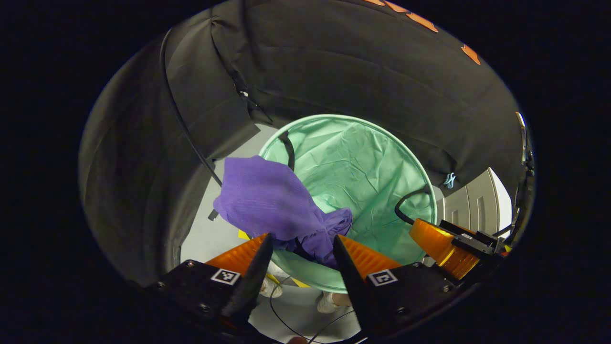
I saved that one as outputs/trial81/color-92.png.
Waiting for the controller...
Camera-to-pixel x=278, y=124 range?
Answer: 30.6 inches
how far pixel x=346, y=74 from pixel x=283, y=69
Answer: 10.9 inches
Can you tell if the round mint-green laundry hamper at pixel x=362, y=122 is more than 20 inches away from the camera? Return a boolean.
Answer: false
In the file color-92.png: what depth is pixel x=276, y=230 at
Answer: 5.9 inches
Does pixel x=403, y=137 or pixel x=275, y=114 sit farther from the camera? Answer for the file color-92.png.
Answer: pixel x=275, y=114
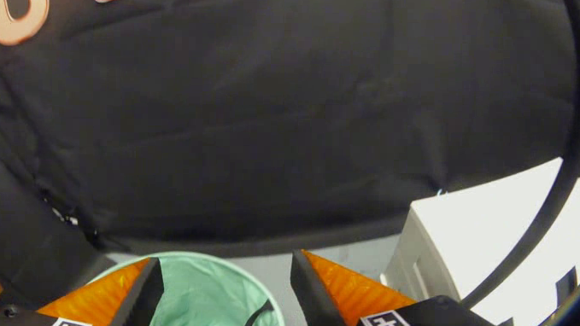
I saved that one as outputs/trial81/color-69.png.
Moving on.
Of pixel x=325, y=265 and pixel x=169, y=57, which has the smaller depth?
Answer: pixel x=325, y=265
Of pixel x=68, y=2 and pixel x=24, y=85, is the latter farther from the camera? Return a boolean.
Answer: true
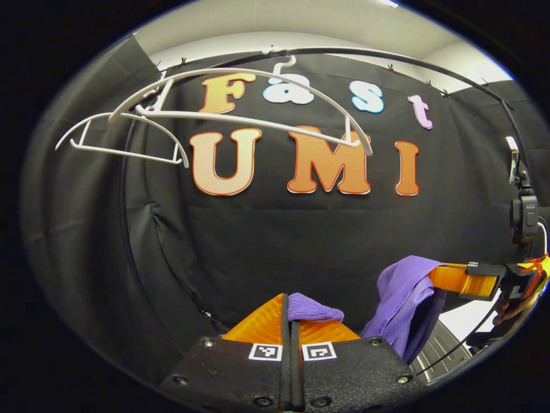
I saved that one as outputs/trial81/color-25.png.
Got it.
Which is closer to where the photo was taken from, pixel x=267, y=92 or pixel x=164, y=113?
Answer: pixel x=164, y=113
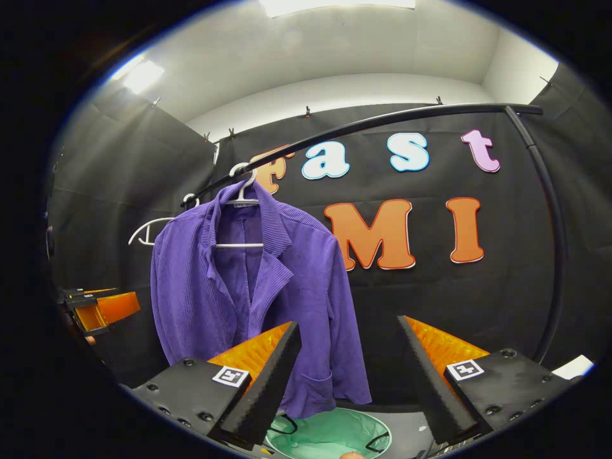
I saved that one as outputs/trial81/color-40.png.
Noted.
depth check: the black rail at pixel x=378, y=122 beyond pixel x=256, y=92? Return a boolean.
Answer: false
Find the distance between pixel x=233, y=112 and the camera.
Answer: 66.7 inches
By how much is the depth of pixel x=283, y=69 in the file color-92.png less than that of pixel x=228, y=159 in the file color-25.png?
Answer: 7.3 inches
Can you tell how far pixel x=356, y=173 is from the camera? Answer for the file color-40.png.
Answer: 36.0 inches
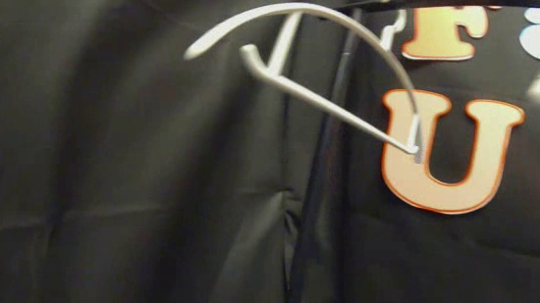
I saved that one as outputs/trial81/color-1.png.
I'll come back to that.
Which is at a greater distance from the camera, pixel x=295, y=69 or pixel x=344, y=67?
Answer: pixel x=295, y=69
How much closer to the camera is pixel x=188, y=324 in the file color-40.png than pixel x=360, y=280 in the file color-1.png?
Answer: 15.7 inches
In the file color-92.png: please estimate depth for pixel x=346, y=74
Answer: 19.0 inches
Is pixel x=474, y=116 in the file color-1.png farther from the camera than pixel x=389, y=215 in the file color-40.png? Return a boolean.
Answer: false
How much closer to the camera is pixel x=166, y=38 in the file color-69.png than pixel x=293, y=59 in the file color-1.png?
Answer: 11.2 inches
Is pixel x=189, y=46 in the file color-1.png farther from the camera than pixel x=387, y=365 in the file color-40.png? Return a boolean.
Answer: false
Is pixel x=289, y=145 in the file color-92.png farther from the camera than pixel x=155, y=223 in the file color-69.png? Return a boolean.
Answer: false
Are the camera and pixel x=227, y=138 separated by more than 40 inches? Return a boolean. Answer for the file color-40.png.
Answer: true
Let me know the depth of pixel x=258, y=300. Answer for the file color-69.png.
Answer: 17.8 inches
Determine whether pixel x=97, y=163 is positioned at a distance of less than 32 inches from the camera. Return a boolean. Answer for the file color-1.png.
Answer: true
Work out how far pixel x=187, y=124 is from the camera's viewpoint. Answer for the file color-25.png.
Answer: 27.8 inches
